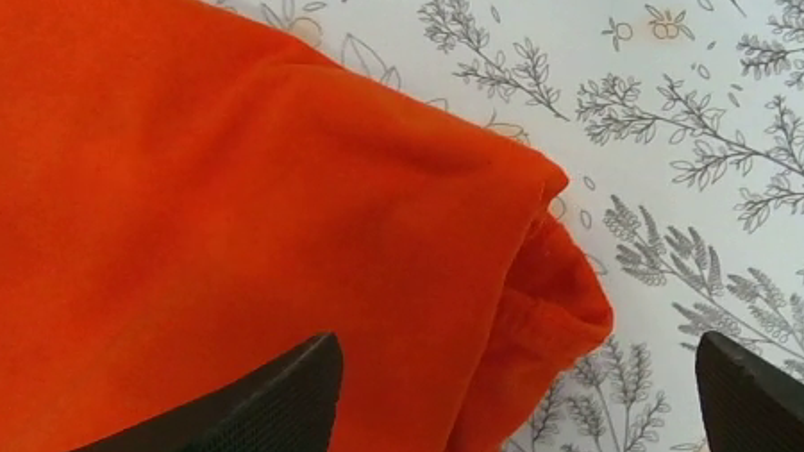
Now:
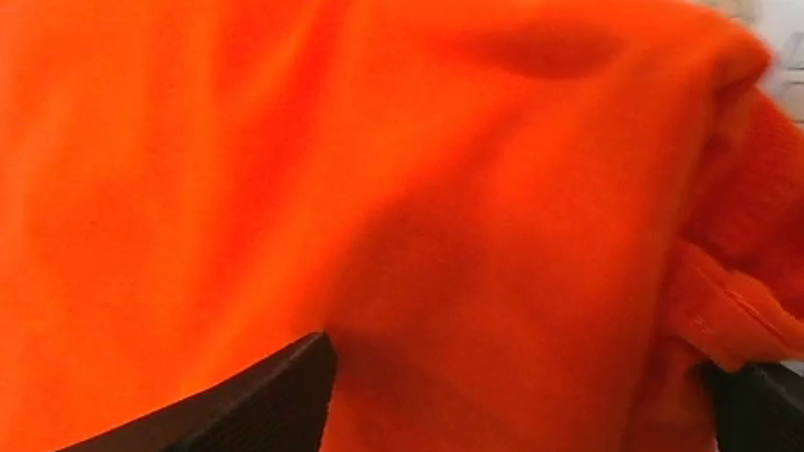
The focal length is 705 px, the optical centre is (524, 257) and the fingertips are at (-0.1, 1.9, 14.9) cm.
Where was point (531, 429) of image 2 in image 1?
[386, 409]
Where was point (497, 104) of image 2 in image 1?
[389, 185]
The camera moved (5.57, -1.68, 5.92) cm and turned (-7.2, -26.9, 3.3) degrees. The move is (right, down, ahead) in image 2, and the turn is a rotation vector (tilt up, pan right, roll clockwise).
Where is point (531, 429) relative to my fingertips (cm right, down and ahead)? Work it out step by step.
Match in image 1: (386, 409)
Lens distortion: small
Without the rotation = (386, 409) rotated by (7.2, 26.9, -3.3) degrees = (730, 317)
Shift in x = 730 - 531 = 199 px
Pixels from centre = 730 - 524 = 206 px
Depth = (focal length * move right - pixels from centre * move ahead) / shift = (705 * 5.57 - 206 * 5.92) / 199 = (3926.85 - 1219.52) / 199 = 2707.33 / 199 = 13.6 cm
Right of the camera = (x - centre x) * depth / focal length = (531 - 524) * 13.6 / 705 = 0.1 cm
Down from the camera = (y - centre y) * depth / focal length = (429 - 257) * 13.6 / 705 = 3.3 cm
Offset = (right, down, depth) - fingertips = (0.1, 3.3, 13.6) - (-0.1, 1.9, 14.9) = (0.2, 1.4, -1.3) cm
Between the fingers? yes
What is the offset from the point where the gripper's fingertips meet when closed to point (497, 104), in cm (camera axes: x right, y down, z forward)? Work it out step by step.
Match in image 1: (389, 185)
Lens distortion: small
Without the rotation = (389, 185) rotated by (7.2, 26.9, -3.3) degrees = (721, 88)
Shift in x = 721 - 497 = 224 px
Pixels from centre = 721 - 524 = 197 px
Depth = (focal length * move right - pixels from centre * move ahead) / shift = (705 * 5.57 - 197 * 5.92) / 224 = (3926.85 - 1166.24) / 224 = 2760.61 / 224 = 12.3 cm
Right of the camera = (x - centre x) * depth / focal length = (497 - 524) * 12.3 / 705 = -0.5 cm
Down from the camera = (y - centre y) * depth / focal length = (104 - 257) * 12.3 / 705 = -2.7 cm
Offset = (right, down, depth) - fingertips = (-0.5, -2.7, 12.3) - (-0.1, 1.9, 14.9) = (-0.4, -4.6, -2.6) cm
Between the fingers? no
